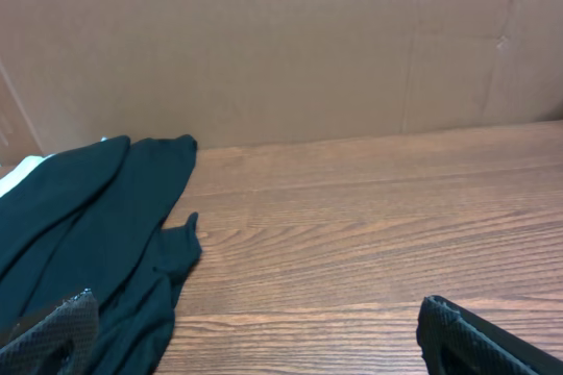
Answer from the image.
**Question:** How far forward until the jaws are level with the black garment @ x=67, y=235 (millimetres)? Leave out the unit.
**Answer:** 239

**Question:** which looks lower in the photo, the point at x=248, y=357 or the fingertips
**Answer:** the point at x=248, y=357

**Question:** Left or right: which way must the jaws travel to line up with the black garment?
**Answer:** left

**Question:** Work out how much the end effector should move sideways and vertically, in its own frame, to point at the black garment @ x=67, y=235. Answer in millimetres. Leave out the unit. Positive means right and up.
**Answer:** -213, -138

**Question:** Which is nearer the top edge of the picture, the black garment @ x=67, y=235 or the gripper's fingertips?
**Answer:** the black garment @ x=67, y=235

